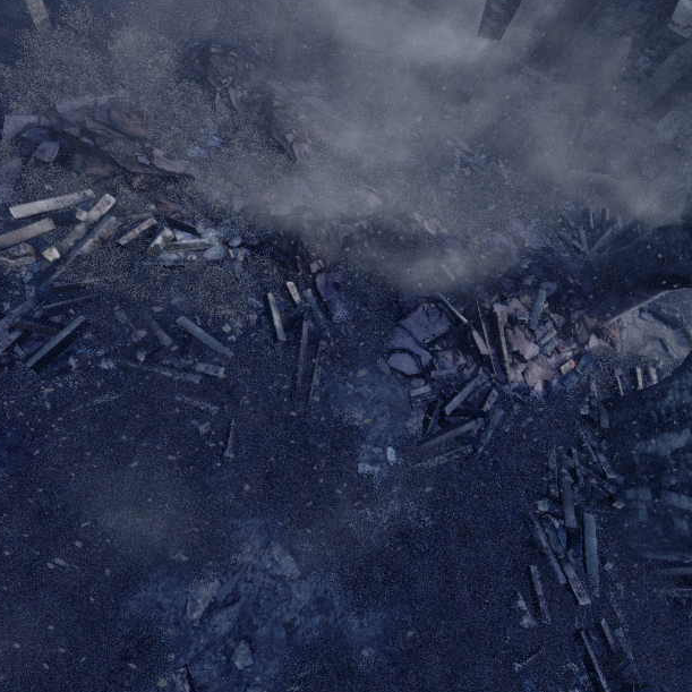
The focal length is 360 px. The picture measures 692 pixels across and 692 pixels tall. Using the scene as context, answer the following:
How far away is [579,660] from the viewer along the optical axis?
6405 millimetres

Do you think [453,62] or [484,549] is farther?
[453,62]

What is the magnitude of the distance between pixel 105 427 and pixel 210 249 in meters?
4.18

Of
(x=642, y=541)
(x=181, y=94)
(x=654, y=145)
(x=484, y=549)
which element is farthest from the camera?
(x=654, y=145)

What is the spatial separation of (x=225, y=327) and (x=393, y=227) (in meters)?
4.90

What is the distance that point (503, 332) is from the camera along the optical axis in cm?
902

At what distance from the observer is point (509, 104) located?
11930 millimetres

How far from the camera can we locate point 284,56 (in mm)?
10576

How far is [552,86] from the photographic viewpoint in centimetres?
1132

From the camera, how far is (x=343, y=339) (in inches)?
316

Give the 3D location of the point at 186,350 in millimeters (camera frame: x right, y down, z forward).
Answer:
(-2859, 80, 6506)

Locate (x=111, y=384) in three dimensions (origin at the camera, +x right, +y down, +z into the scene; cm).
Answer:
(-397, 65, 616)

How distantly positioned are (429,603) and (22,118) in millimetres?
12429

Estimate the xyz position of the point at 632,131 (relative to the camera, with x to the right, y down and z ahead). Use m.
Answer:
(9.60, -7.17, 12.10)

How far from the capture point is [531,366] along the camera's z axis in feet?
30.3

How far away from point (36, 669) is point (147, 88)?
1180cm

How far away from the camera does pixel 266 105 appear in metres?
10.0

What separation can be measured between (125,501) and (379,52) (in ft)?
44.4

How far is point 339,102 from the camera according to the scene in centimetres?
1174

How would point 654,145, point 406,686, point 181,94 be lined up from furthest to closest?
point 654,145, point 181,94, point 406,686

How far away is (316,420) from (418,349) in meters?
2.91

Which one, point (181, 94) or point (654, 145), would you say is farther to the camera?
point (654, 145)

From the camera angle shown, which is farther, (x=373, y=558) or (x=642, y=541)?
(x=642, y=541)
